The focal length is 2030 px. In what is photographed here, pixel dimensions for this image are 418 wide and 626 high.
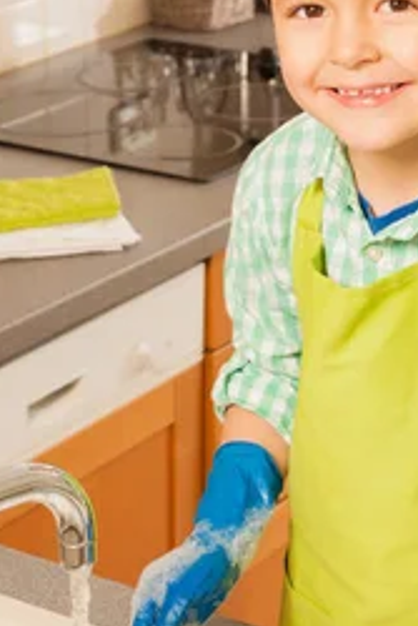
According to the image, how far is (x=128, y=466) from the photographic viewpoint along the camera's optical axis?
248cm

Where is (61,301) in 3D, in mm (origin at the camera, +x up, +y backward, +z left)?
(13, -2250, 163)

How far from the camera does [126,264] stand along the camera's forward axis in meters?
2.35

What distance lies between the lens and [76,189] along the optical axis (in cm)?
248

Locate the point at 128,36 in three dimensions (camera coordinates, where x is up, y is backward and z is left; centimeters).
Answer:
(46, -339, 13)

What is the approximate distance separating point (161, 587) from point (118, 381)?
99 cm

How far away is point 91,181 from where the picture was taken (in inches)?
98.7

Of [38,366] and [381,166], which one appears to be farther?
[38,366]

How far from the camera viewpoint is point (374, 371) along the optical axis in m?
1.58

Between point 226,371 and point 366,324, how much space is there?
0.17 m

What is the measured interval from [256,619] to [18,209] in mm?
670

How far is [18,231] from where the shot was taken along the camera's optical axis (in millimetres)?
2399

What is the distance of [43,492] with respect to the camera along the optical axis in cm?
118

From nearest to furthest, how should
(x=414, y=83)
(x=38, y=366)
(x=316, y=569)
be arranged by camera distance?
(x=414, y=83) < (x=316, y=569) < (x=38, y=366)

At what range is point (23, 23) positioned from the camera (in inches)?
125

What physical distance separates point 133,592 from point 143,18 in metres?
2.06

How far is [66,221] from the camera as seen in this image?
242 cm

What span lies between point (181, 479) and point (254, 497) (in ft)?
3.33

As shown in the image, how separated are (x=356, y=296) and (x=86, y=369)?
2.67 ft

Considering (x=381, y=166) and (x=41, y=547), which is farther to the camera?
(x=41, y=547)

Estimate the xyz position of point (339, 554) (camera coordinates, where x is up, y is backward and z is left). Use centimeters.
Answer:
(-19, -164, -10)

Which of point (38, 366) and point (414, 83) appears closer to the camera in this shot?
point (414, 83)

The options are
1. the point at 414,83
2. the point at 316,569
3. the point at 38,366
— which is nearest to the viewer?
the point at 414,83
